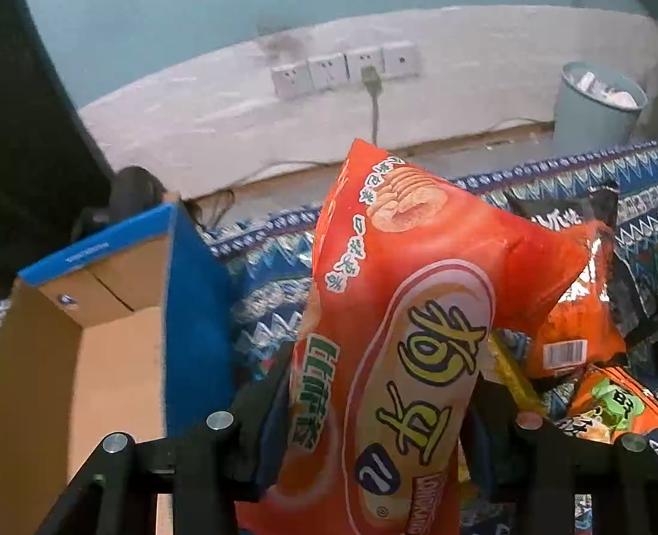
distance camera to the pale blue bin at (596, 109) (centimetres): 64.2
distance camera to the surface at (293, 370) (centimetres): 9.8
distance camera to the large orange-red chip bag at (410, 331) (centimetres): 8.3
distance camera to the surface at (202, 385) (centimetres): 23.3
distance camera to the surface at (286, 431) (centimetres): 9.1
